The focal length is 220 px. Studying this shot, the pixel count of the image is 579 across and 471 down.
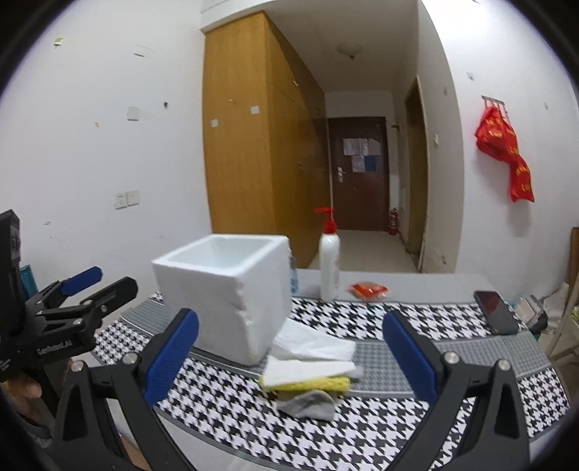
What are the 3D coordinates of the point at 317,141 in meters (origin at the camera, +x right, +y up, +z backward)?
(0.384, 1.455, -2.811)

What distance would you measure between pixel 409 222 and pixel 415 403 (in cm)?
280.8

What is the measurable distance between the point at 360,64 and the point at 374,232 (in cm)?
274.9

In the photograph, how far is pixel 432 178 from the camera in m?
1.589

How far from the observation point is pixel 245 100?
1341 mm

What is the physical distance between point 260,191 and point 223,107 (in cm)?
75.3

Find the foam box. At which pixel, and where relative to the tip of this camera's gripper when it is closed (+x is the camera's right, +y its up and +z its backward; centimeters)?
(224, 290), offset (-8.3, -1.8, -13.8)

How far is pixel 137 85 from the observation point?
0.847 meters

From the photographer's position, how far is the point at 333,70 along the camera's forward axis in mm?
2355

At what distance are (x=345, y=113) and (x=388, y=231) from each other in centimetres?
220.4

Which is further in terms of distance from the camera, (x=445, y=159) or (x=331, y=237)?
(x=445, y=159)

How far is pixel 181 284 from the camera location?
295 mm

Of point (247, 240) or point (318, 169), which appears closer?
point (247, 240)

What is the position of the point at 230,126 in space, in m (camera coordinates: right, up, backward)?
(-0.441, 0.895, -1.441)

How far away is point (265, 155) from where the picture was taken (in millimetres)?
1440

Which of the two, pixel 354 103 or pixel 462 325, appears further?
pixel 354 103

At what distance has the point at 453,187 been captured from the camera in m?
1.149

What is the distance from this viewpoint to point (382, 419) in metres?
0.191
